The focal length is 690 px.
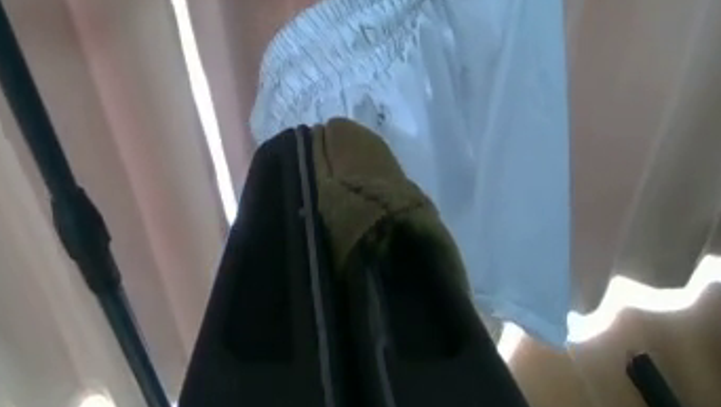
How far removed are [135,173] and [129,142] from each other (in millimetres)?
47

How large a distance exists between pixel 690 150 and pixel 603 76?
21.5 cm

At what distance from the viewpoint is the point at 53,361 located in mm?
953

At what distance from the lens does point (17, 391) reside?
98.1cm

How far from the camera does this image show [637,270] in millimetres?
1166

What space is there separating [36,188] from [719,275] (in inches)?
43.52

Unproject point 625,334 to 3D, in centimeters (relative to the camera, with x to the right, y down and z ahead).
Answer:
(45.5, 22.8, 128.8)

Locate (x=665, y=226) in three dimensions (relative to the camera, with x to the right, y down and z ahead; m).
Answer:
(0.447, 0.032, 1.097)

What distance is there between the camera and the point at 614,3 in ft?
2.566

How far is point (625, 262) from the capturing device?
1.138 meters

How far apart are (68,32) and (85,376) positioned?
0.586m

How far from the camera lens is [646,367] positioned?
123.7cm

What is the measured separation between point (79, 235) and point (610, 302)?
3.269 feet

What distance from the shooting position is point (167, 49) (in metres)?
0.665

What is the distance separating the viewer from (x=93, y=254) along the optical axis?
0.465m

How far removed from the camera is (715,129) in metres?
0.965

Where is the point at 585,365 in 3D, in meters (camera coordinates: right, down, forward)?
(0.378, 0.278, 1.256)
